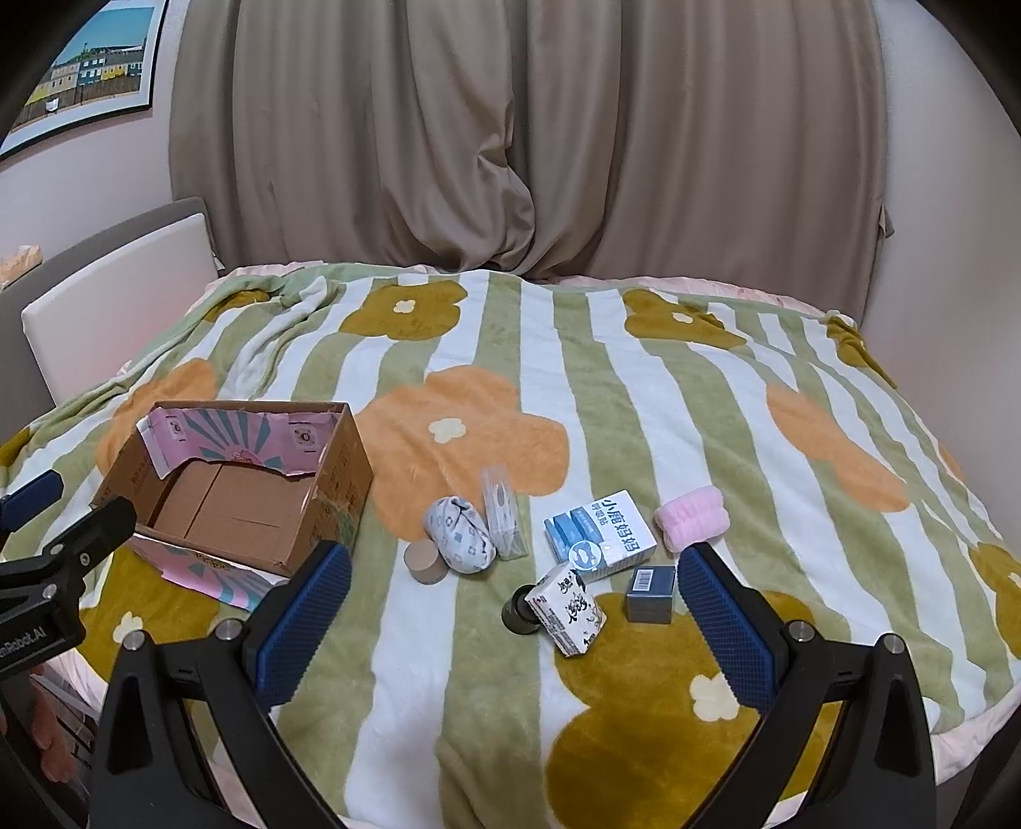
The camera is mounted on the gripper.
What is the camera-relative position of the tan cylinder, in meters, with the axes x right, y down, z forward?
(-0.071, 0.113, 0.313)
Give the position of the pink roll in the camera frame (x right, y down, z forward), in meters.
(0.175, 0.092, 0.336)
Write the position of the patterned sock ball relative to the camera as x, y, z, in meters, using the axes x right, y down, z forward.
(-0.039, 0.086, 0.308)
